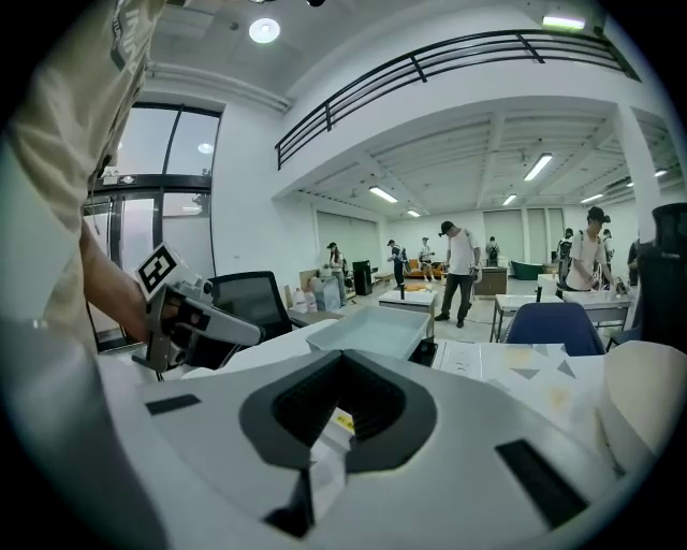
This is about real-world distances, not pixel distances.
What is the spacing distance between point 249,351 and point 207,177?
11.332 ft

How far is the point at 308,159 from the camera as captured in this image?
7.234 ft

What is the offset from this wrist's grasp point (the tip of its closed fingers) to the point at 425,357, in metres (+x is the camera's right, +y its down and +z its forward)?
(0.158, 0.104, 0.152)

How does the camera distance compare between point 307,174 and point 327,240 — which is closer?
point 307,174

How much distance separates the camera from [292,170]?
2.50 metres

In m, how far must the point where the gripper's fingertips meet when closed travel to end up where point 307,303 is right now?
3.43

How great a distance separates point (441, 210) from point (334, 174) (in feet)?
12.94

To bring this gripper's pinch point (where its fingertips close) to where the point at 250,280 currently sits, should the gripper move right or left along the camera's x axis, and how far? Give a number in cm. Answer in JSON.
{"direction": "left", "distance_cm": 55.8}

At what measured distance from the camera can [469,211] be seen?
432.2 centimetres

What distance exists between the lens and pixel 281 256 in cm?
329.8

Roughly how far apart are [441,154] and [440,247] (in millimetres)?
3468

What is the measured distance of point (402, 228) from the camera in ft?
18.07

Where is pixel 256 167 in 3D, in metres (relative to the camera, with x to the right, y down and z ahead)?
(-1.770, -2.135, 2.724)

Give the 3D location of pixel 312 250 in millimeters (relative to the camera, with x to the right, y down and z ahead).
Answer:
(-737, -517, 3888)

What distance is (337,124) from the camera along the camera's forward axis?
1.94m

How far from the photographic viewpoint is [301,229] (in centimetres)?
362.7

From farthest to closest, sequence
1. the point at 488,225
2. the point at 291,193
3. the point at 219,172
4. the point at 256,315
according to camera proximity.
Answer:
1. the point at 488,225
2. the point at 291,193
3. the point at 219,172
4. the point at 256,315

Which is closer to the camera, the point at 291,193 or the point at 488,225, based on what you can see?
the point at 291,193

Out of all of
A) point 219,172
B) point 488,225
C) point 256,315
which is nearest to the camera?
point 256,315

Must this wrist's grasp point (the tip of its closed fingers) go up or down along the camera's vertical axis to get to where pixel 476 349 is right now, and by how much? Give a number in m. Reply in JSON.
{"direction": "down", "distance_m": 0.097}

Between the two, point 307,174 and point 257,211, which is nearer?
point 307,174

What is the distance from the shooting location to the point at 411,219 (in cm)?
531.6

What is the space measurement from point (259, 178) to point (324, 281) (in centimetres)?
256.4

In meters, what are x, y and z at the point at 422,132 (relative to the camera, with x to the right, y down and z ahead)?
(1.073, -1.887, 1.659)

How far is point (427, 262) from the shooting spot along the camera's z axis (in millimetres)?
4722

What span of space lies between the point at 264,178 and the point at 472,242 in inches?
155.68

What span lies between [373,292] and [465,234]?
3.14 m
